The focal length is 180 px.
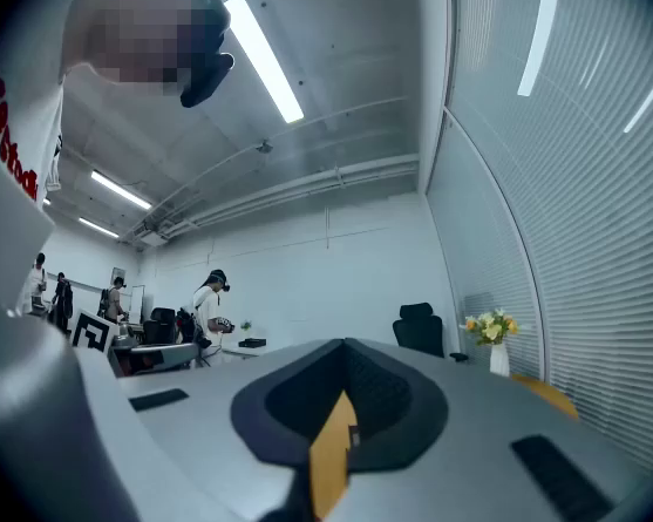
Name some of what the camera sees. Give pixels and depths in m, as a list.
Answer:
- black chair (420, 327): 1.651 m

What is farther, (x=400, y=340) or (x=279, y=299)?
(x=279, y=299)

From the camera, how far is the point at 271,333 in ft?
7.67

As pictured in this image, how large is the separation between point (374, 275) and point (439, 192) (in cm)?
118.5

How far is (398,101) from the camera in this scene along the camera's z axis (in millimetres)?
1772

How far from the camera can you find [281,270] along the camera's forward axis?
8.459ft

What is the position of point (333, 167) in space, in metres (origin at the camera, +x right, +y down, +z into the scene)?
(0.100, -1.635, 2.851)

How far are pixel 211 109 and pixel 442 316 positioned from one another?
4.20 metres

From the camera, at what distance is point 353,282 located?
7.149 feet

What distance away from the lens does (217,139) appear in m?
2.41

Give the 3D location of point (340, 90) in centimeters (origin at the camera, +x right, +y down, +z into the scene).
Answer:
(12.7, -218.0, 171.7)

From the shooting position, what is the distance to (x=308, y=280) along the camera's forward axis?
2.38 meters

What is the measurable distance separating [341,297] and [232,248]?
2227 millimetres

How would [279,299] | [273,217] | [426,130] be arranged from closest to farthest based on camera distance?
[426,130] < [279,299] < [273,217]

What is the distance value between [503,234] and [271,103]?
9.780ft

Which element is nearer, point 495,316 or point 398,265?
point 495,316

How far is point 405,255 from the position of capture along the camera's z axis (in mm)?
2054

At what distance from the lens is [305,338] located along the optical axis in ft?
7.12
